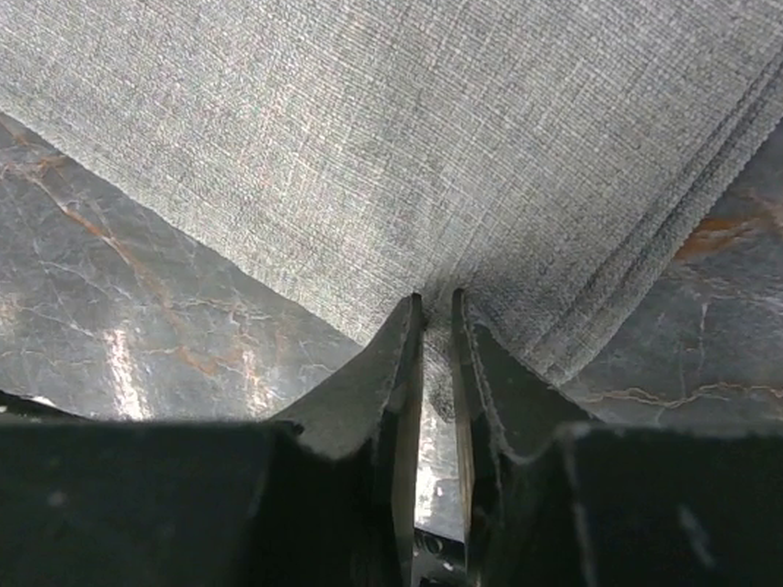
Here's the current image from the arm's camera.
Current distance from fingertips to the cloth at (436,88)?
0.051 m
